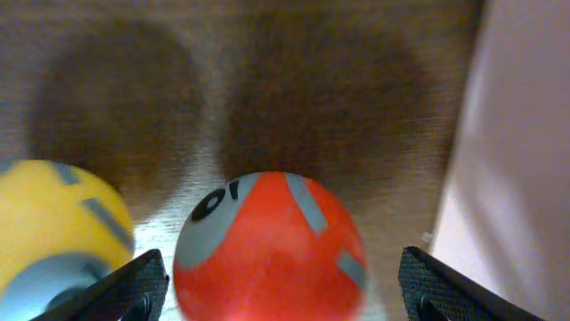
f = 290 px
The gap between the jaw tips and the yellow ball is about 2.6 inches.
